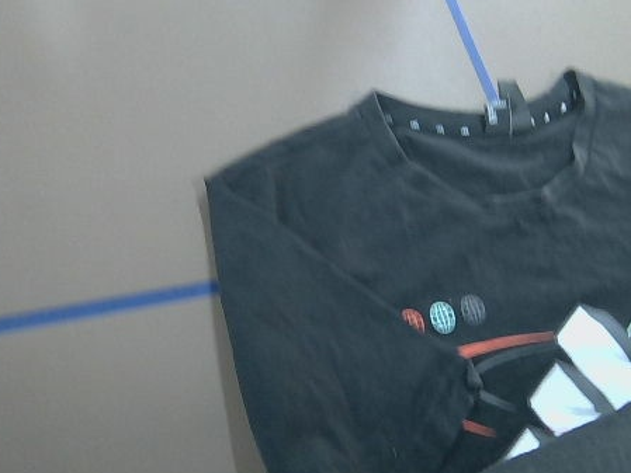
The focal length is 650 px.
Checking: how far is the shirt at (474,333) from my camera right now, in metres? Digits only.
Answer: 0.429
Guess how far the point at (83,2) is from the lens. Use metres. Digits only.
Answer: 0.505
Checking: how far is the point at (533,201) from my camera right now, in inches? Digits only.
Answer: 19.1
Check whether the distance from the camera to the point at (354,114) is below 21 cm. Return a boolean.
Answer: False
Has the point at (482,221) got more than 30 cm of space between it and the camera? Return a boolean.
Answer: True
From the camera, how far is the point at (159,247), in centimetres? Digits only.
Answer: 42.7
